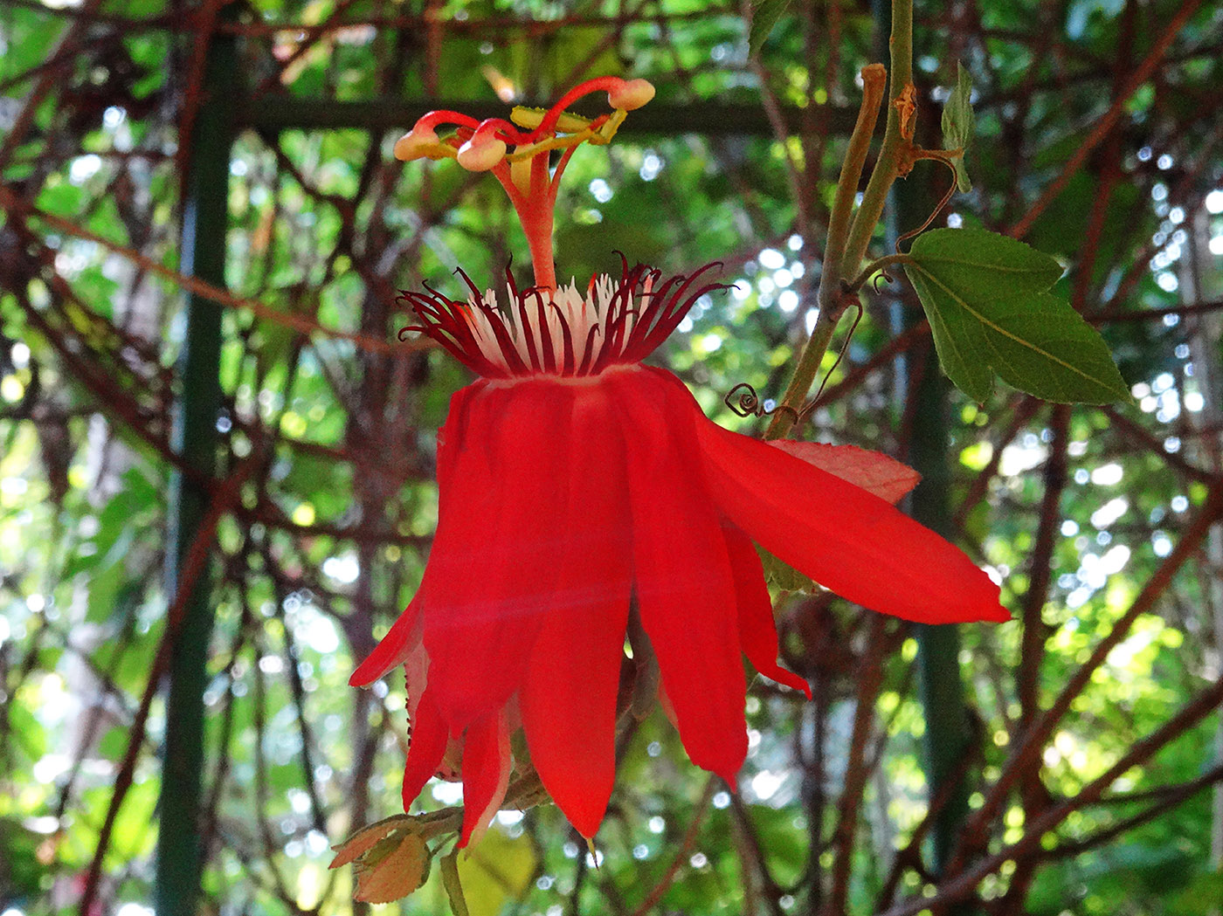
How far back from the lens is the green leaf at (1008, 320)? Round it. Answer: 23cm
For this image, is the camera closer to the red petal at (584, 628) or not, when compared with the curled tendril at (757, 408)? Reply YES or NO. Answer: YES
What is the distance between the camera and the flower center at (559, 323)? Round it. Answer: 21cm
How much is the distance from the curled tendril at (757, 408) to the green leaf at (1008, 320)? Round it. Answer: 3cm
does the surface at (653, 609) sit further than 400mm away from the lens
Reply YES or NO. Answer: NO
